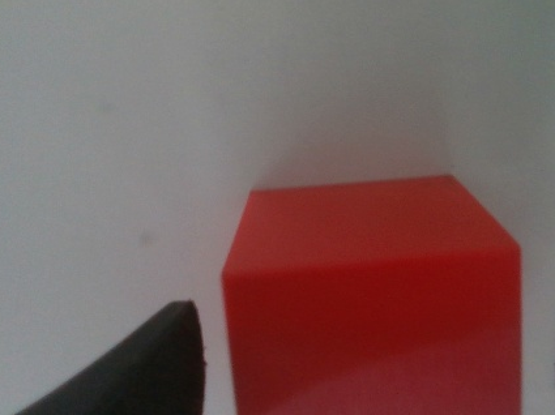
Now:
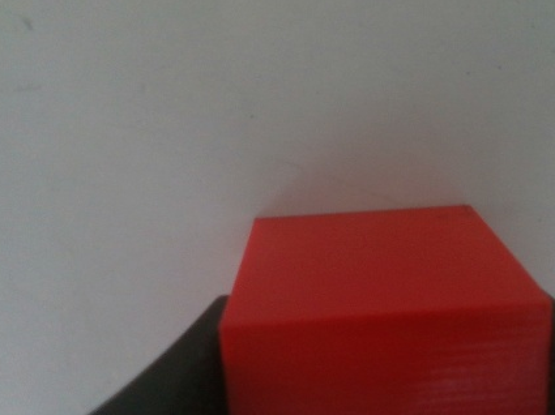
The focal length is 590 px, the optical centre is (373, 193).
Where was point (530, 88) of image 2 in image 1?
out of view
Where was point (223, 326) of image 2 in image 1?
on the gripper
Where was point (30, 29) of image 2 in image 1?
out of view
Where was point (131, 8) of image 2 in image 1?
out of view
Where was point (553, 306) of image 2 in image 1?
on the gripper
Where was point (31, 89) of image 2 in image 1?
out of view
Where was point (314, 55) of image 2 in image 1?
out of view
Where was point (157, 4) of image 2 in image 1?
out of view
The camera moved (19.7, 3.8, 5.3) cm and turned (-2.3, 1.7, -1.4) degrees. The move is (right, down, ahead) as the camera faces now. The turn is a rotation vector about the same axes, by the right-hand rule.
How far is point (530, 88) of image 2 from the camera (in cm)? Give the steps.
In image 1: out of view, so can't triangulate
Depth ≈ 13.4 cm
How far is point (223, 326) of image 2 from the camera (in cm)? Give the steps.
In image 1: it moves with the camera, so can't triangulate
Depth ≈ 8.8 cm
